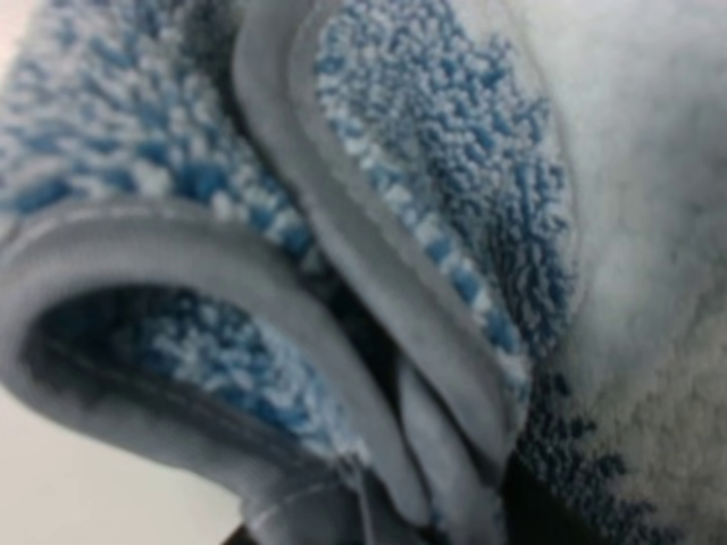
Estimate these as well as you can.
Input: What's the z-distance of the spot at pixel (216, 517) from the camera?
Output: 6.5 inches.
Input: For this image, determine the depth of the spot at pixel (53, 438).
Output: 6.3 inches.
Input: Tell me the distance from the viewpoint to the spot at pixel (135, 523).
Output: 6.5 inches.
Input: I want to know how far the spot at pixel (113, 529) is from the camera.
Output: 6.5 inches.
Input: For the log: distance between the spot at pixel (216, 517) and the spot at pixel (21, 436)?
Output: 1.9 inches.
Input: In three-dimensional space, how far apart are the spot at pixel (113, 529) and the spot at pixel (126, 501)?
Output: 0.3 inches.
Input: Report the depth value at the spot at pixel (126, 501).
Output: 6.5 inches.
Input: Quick check: how far is the spot at pixel (135, 523) from the spot at pixel (27, 443)?
Output: 1.2 inches.
